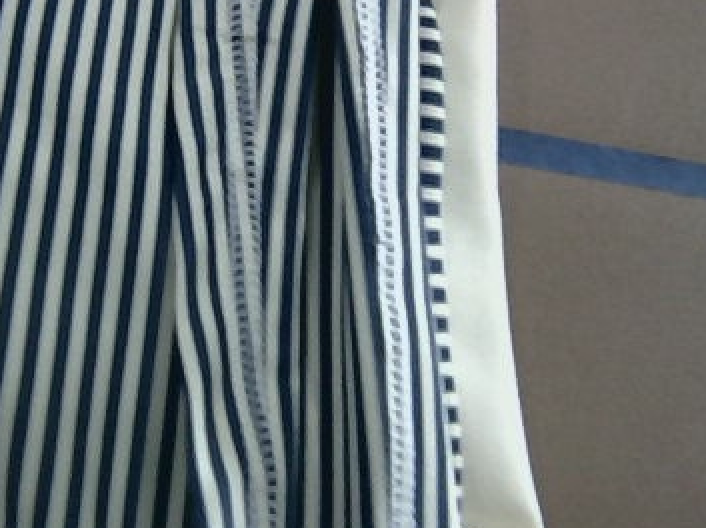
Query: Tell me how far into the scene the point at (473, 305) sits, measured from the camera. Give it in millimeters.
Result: 225
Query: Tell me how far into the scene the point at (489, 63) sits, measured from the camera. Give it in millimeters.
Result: 232
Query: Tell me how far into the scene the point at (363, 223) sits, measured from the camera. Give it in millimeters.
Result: 201
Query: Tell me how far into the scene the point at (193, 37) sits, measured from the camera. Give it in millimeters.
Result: 206
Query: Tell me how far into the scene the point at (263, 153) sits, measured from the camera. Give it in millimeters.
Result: 203
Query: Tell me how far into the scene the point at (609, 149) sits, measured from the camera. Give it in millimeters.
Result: 256
